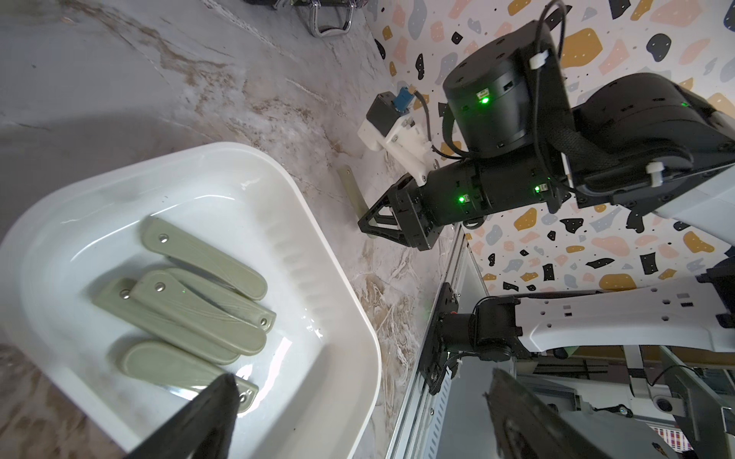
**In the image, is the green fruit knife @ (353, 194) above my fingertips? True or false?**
True.

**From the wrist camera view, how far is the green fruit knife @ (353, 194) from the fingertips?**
From the end effector fingertips to the green fruit knife @ (353, 194) it is 11.6 inches.

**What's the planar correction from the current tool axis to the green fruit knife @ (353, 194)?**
To center the green fruit knife @ (353, 194) on the tool axis, the gripper moves 0.6 inches left and 1.0 inches down.

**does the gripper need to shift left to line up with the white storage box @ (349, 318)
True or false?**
true

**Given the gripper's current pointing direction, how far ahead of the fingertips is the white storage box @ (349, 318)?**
The approach depth from the fingertips to the white storage box @ (349, 318) is about 5.1 inches.

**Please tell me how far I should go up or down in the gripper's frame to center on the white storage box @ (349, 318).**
The up/down offset of the white storage box @ (349, 318) from the tool axis, in the end effector's frame, is 3.6 inches down.

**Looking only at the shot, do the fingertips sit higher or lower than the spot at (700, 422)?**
The fingertips are higher in the shot.

